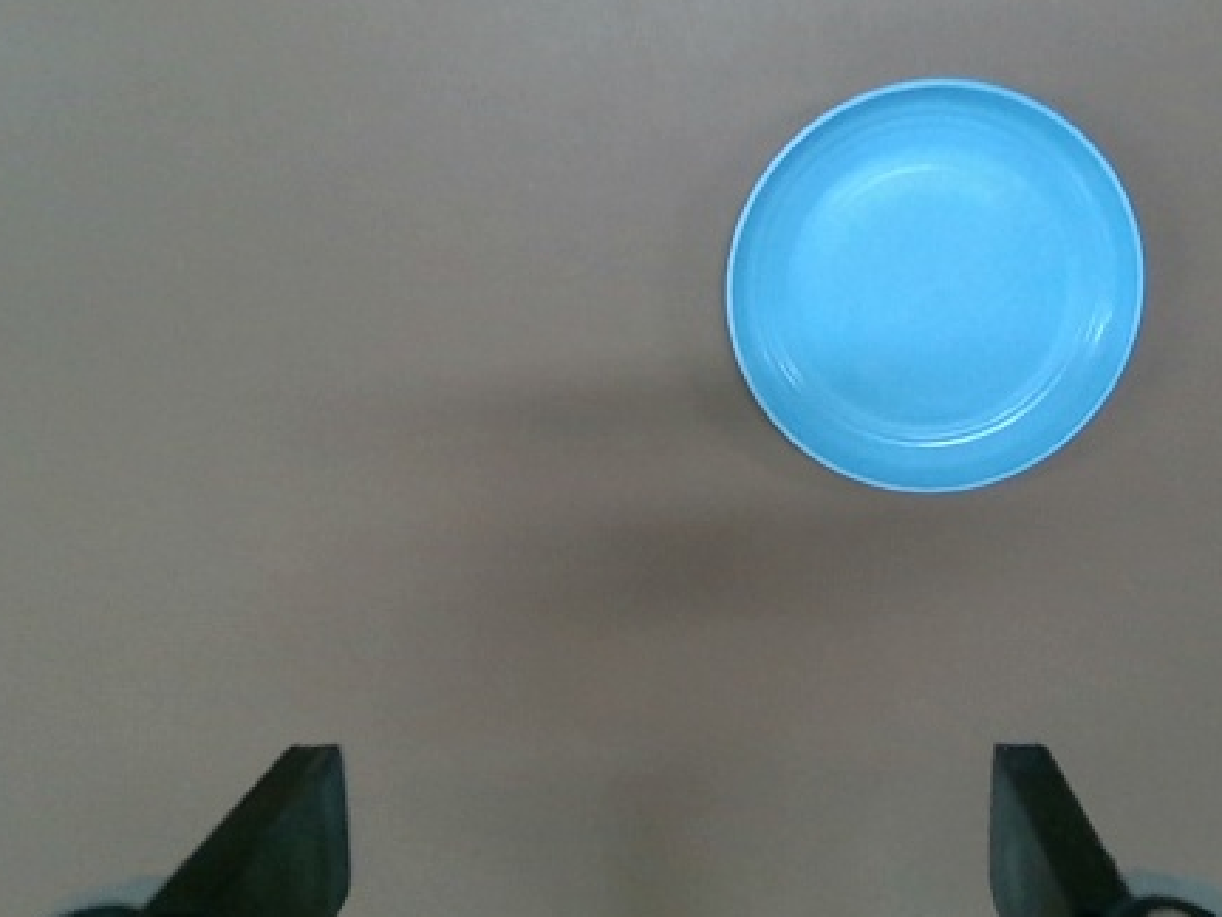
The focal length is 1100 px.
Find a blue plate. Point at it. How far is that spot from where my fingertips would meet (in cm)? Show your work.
Where the fingertips would meet: at (672, 769), depth ≈ 16.4 cm
Blue plate: at (937, 250), depth ≈ 53.2 cm
Forward = object depth − fingertip depth = 53.2 − 16.4 = 36.8 cm
Right of the fingertips ≈ 10.5 cm
Down from the fingertips ≈ -11.3 cm
Straight-line distance = √(forward² + right² + down²) = √(36.8² + 10.5² + (-11.3)²) = 39.9 cm
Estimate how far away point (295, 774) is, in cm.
13.9
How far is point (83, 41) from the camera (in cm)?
51.8
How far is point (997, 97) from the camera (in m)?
0.50
